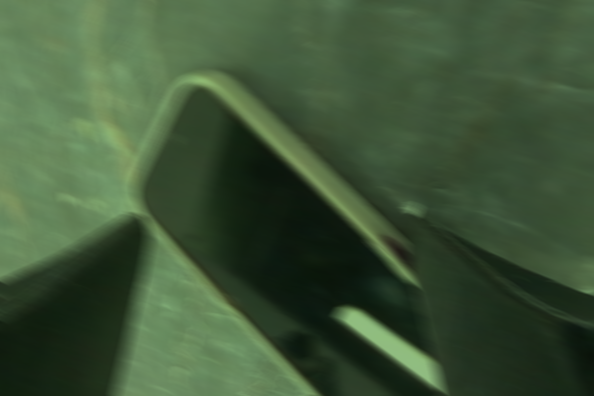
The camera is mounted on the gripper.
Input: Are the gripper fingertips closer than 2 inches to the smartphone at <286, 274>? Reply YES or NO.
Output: YES
